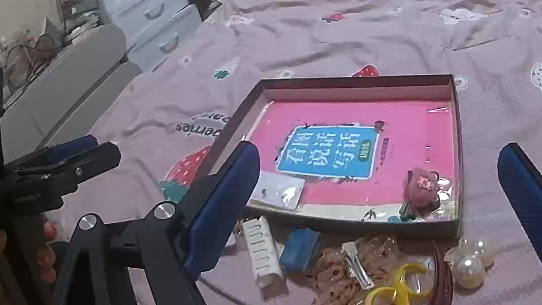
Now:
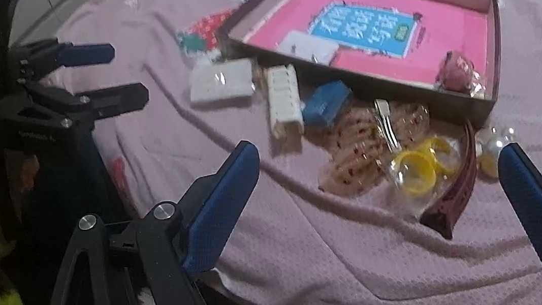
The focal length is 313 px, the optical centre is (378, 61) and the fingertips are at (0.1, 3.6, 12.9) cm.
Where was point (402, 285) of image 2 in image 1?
out of view
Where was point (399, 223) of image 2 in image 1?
out of view
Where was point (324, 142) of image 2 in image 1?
[306, 283]
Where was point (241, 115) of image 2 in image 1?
[229, 263]
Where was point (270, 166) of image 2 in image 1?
out of view
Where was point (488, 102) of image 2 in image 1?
[453, 221]
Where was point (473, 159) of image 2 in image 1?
[444, 281]
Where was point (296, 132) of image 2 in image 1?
[279, 279]
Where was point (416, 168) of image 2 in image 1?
[390, 299]
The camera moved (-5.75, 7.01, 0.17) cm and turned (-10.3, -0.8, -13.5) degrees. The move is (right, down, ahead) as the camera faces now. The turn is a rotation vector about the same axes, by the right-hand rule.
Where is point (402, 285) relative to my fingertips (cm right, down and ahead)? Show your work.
In image 1: out of view, so can't triangulate
Depth by eye ≈ 17.2 cm
Right of the camera ≈ 1.6 cm
Down from the camera ≈ 15.2 cm
From the fingertips = (right, down, depth) - fingertips = (1.6, 15.2, 17.2) - (0.1, 3.6, 12.9) = (1.5, 11.6, 4.3) cm
Would the fingertips close on that exact spot? no
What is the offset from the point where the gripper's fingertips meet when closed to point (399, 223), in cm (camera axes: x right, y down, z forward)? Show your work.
In image 1: out of view, so can't triangulate
Depth by eye ≈ 20.2 cm
Right of the camera ≈ 1.4 cm
Down from the camera ≈ 11.6 cm
From the fingertips = (right, down, depth) - fingertips = (1.4, 11.6, 20.2) - (0.1, 3.6, 12.9) = (1.3, 8.0, 7.3) cm
Would the fingertips close on that exact spot? no
